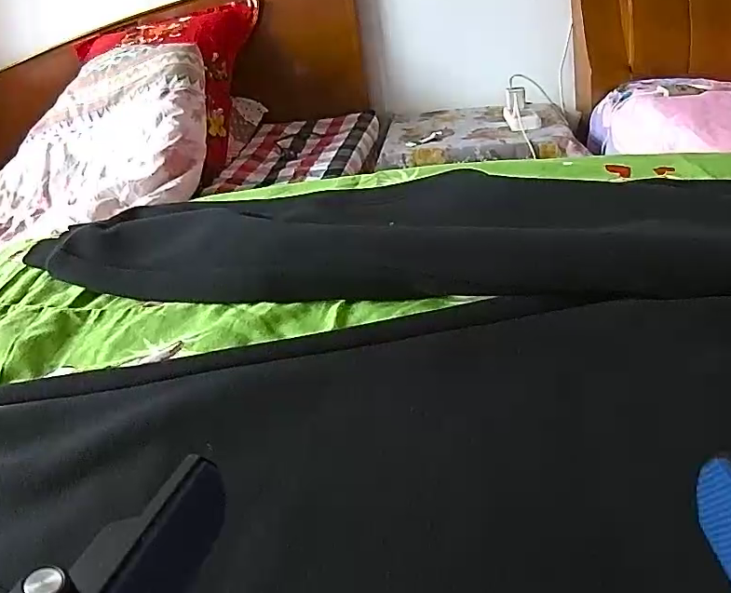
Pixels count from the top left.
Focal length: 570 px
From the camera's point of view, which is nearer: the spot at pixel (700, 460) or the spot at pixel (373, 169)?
the spot at pixel (700, 460)

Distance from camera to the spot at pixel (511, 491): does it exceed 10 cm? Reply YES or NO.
YES

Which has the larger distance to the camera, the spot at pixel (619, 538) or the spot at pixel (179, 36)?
the spot at pixel (179, 36)

